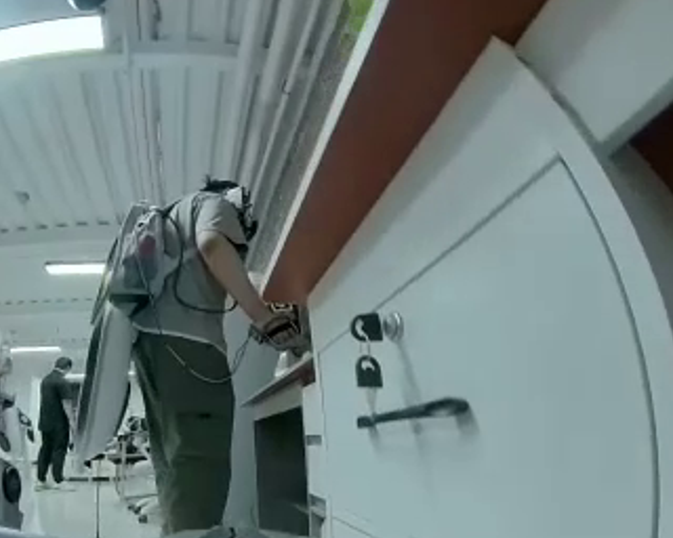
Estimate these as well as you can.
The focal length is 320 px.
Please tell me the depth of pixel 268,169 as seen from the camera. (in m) Around 2.538 m.
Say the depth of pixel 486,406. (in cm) The depth is 16.1 cm.
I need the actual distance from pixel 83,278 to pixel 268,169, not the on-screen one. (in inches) approx 119.4 in
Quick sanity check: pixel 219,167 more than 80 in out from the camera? yes
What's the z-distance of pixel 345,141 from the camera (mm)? 225 mm from the camera.
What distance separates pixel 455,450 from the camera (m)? Somewhere near 0.172 m.
